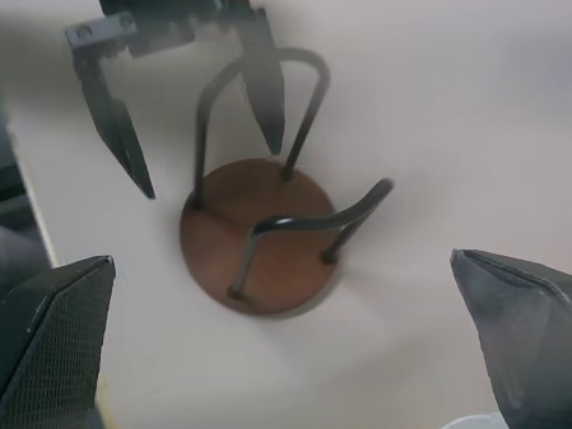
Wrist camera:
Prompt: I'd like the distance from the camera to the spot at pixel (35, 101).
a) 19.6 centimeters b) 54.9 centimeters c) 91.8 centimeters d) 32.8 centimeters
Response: d

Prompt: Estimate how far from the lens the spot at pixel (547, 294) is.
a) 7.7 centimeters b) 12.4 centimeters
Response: a

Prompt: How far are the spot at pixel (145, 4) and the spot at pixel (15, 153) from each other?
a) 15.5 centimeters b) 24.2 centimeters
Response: a

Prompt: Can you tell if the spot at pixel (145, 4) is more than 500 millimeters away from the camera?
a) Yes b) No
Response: b

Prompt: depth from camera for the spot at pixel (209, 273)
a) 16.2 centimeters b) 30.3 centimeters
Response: b

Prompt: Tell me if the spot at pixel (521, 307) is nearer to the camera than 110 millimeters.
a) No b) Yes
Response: b

